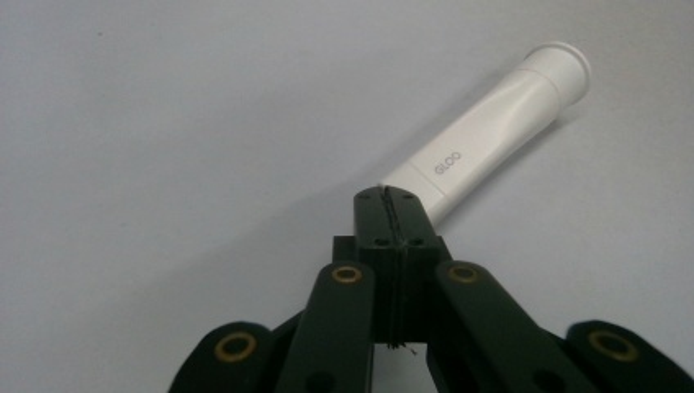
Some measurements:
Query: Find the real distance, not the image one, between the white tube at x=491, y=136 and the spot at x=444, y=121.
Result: 5 centimetres
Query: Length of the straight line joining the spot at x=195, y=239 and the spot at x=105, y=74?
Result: 9 centimetres
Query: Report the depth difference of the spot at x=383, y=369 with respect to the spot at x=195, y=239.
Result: -3 centimetres
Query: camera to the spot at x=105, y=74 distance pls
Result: 15 centimetres
